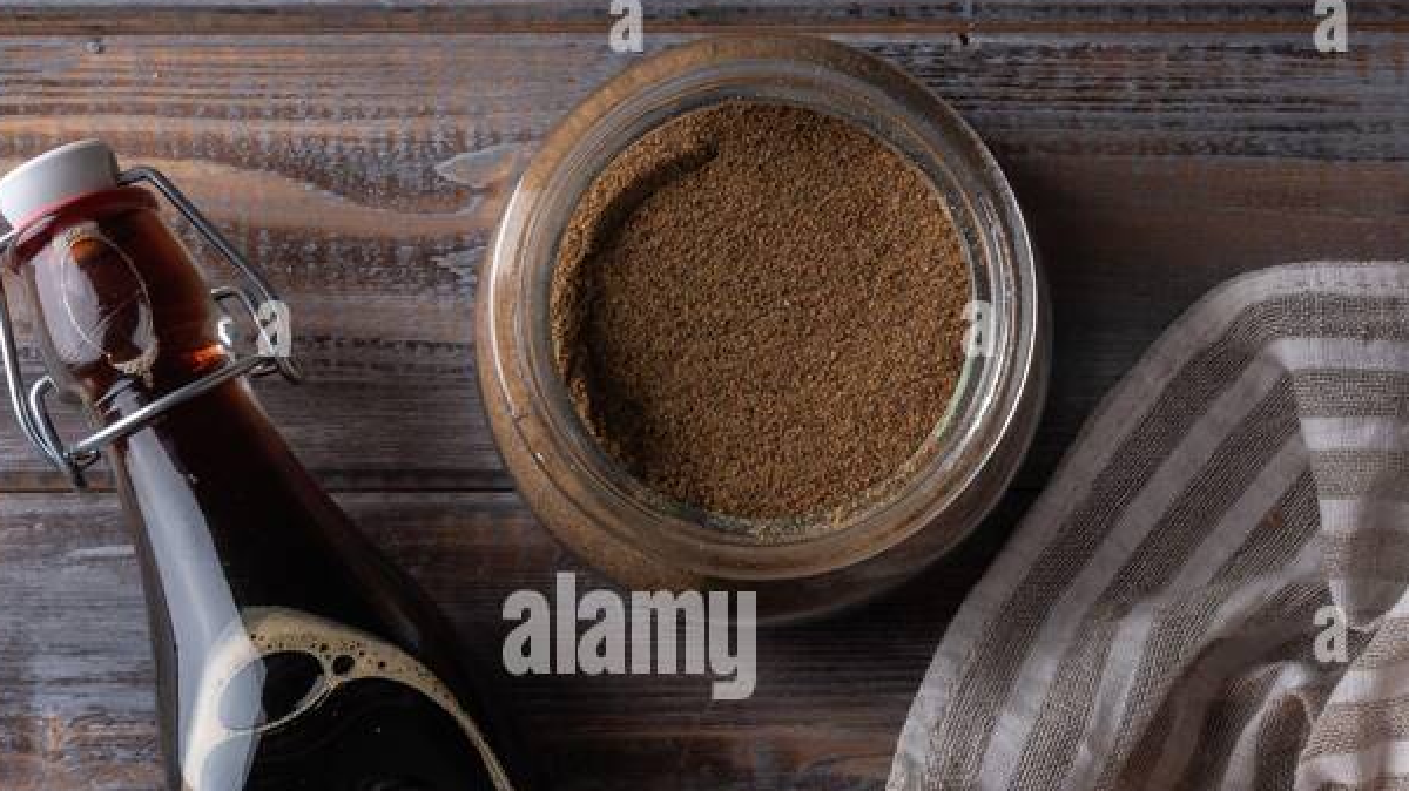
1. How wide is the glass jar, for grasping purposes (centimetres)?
10.9 centimetres
